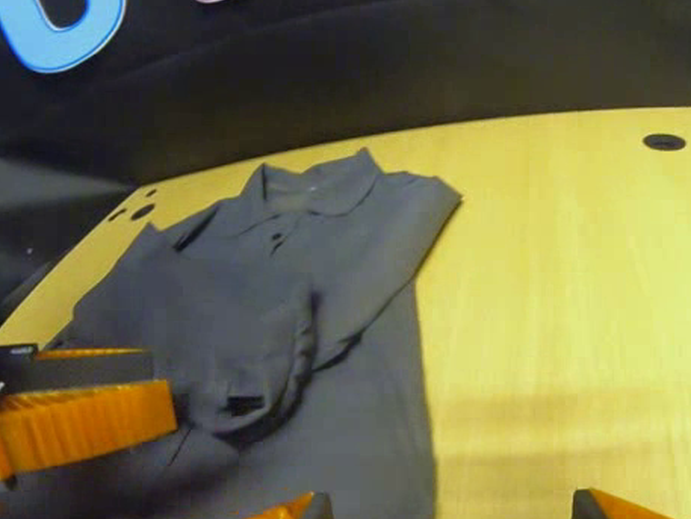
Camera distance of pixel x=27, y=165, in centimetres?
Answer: Approx. 90.0 centimetres
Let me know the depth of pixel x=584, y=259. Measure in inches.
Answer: Approx. 13.9 inches
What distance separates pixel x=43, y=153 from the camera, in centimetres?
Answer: Approx. 89.0 centimetres
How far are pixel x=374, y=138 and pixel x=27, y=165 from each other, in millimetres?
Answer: Approx. 774 millimetres
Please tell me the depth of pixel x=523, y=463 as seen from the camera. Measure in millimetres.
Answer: Approx. 226 millimetres
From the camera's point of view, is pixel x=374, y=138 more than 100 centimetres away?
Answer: No
